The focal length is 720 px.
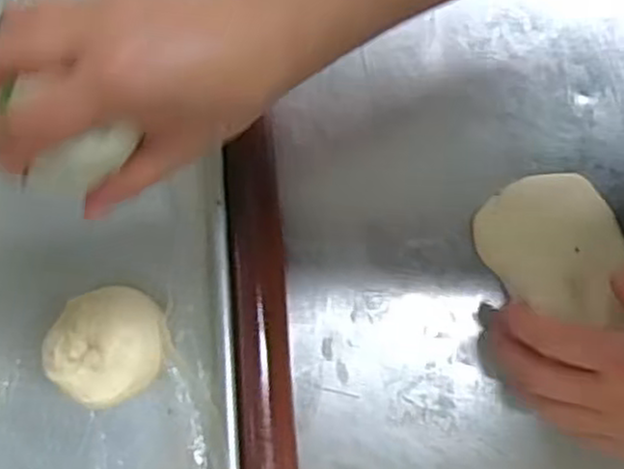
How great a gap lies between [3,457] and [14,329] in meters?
0.08

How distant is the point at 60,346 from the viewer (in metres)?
0.42

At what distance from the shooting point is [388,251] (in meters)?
0.48

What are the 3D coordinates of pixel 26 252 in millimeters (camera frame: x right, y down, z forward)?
(-184, 11, 472)

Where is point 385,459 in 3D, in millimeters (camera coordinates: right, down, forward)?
(45, 137, 455)

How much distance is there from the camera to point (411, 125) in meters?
0.47

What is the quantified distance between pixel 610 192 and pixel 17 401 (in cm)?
40.0

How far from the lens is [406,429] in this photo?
0.46m

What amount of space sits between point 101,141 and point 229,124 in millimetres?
57

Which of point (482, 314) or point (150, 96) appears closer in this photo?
point (150, 96)

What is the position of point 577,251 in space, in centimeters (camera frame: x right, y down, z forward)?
(15.8, 1.0, 42.9)

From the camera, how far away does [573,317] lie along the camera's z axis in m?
0.42

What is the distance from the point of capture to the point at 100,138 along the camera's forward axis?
11.65 inches

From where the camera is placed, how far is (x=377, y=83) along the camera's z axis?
46.8 cm

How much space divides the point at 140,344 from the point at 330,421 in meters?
0.12

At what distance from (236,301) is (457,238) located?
0.15 m

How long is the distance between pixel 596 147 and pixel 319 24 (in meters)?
0.24

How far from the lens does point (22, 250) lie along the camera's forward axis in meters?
0.47

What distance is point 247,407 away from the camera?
43.2cm

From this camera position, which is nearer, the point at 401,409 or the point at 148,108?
the point at 148,108
